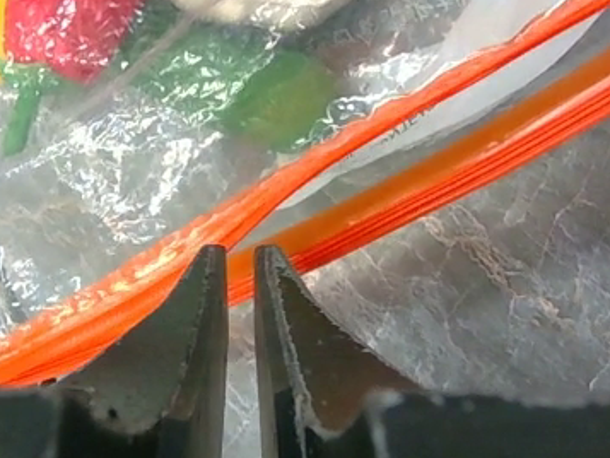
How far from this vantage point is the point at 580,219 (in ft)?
0.631

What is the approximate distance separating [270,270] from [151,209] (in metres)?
0.098

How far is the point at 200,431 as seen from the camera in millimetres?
86

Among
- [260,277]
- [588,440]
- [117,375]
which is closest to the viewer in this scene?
[588,440]

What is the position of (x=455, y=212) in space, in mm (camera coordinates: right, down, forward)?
(40, -5, 204)

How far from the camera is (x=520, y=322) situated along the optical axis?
0.195m

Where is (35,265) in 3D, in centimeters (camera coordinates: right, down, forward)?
(-9.0, 1.2, 24.2)

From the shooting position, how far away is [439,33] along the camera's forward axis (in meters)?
0.194

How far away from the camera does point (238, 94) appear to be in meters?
0.198

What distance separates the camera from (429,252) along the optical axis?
20.6 cm

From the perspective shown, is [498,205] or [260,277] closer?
[260,277]

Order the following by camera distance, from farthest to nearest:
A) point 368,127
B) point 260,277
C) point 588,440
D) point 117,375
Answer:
point 368,127
point 260,277
point 117,375
point 588,440

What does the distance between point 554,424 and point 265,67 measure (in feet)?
0.561

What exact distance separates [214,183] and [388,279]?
0.182 ft

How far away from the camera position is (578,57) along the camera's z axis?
180 millimetres

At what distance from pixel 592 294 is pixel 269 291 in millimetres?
106

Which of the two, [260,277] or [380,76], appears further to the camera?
[380,76]

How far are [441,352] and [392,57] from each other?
0.080 metres

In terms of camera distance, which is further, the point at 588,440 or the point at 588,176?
the point at 588,176

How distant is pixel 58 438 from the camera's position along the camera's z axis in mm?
36

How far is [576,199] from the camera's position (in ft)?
0.633

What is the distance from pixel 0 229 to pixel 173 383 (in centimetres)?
18.7

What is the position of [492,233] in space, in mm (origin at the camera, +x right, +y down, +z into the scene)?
(49, 1, 200)
